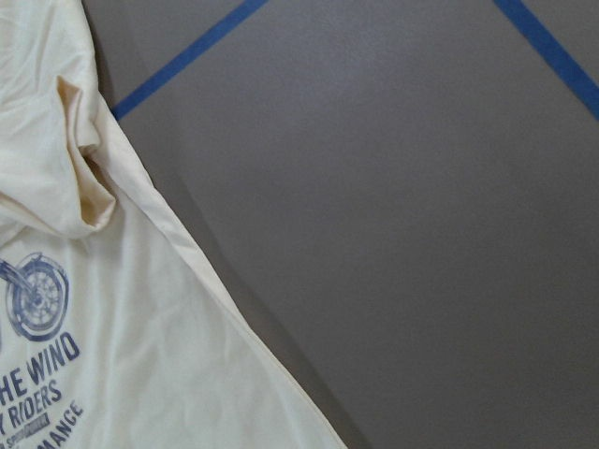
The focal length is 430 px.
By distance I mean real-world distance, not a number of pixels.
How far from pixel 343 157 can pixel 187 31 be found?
0.126m

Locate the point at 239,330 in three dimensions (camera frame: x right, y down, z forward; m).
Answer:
(-0.033, 0.058, 0.233)

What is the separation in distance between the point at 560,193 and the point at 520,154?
0.97 inches

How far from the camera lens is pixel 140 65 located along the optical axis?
26.7 centimetres

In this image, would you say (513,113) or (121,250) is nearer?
(513,113)

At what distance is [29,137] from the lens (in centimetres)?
26.4

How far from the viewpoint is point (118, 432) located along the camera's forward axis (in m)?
0.244

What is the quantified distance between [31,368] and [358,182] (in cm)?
22.9

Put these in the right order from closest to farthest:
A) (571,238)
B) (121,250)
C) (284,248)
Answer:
(571,238), (284,248), (121,250)

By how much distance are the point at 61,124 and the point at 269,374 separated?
0.186m

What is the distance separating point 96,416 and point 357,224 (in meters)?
0.186

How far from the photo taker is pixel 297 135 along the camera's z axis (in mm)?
236

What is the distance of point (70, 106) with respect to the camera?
9.93 inches

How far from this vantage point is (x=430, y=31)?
0.728 ft

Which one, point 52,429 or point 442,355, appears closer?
point 442,355

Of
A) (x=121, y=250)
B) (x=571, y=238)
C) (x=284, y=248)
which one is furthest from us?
(x=121, y=250)

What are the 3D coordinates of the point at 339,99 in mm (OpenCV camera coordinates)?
(21, -66, 232)

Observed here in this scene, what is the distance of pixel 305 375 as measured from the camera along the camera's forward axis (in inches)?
8.77

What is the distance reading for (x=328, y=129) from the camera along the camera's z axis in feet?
0.760

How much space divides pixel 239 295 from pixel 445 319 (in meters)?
0.107

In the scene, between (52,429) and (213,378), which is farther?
(52,429)

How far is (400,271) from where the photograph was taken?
0.215 m

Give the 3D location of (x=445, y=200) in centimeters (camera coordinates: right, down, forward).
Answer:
(7.1, -1.1, 21.2)
